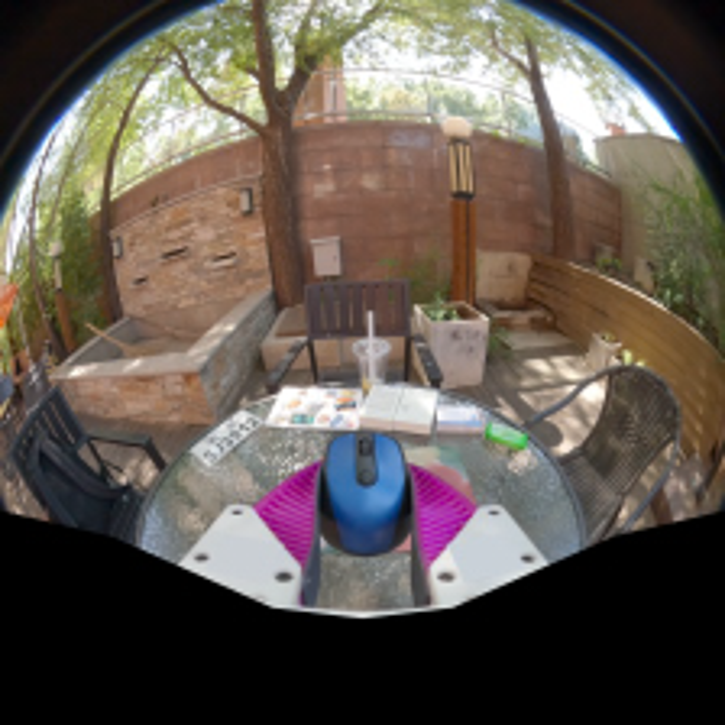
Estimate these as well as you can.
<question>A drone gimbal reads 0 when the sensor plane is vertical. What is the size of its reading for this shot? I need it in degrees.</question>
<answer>Around 29 deg</answer>
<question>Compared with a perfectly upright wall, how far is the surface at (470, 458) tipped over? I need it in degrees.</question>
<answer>Around 90 deg</answer>
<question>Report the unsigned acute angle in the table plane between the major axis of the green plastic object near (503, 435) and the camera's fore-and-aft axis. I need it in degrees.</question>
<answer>Around 52 deg</answer>
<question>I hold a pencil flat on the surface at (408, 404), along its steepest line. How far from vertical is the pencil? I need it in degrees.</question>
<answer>Around 89 deg</answer>
